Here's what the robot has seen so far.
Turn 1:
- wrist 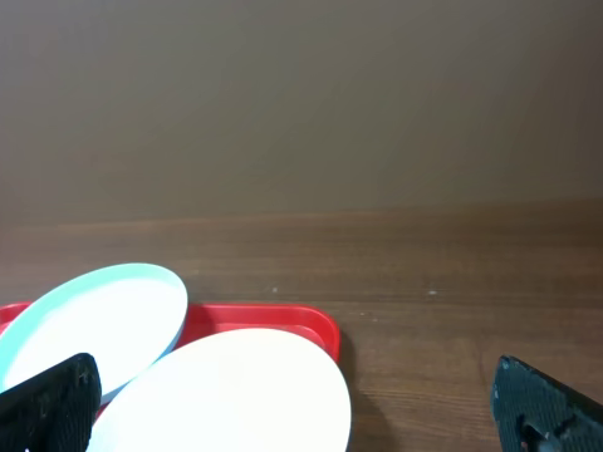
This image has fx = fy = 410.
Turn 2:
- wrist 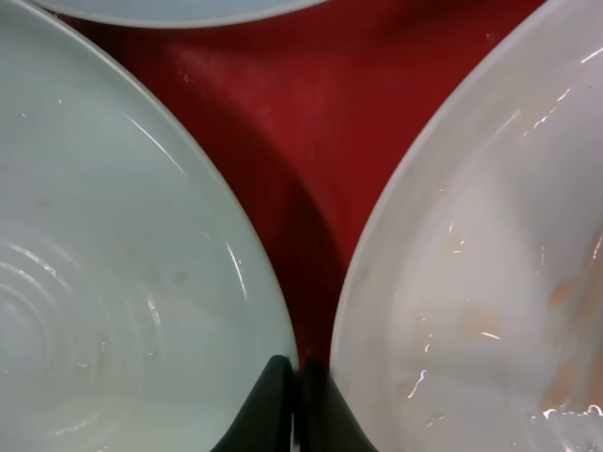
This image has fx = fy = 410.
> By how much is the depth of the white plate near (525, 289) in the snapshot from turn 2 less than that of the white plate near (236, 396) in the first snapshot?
22.2 centimetres
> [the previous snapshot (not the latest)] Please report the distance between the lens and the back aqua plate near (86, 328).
41.6 centimetres
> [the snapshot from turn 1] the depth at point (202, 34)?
53.6 centimetres
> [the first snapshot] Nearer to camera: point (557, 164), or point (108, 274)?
Point (108, 274)
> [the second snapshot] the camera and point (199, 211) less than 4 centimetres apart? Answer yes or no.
No
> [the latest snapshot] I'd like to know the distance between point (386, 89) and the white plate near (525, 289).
5.5 centimetres
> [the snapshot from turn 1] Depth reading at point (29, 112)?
62.8 centimetres
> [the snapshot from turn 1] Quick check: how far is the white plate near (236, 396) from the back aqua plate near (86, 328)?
20.2 centimetres
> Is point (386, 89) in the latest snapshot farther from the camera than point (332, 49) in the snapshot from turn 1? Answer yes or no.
No
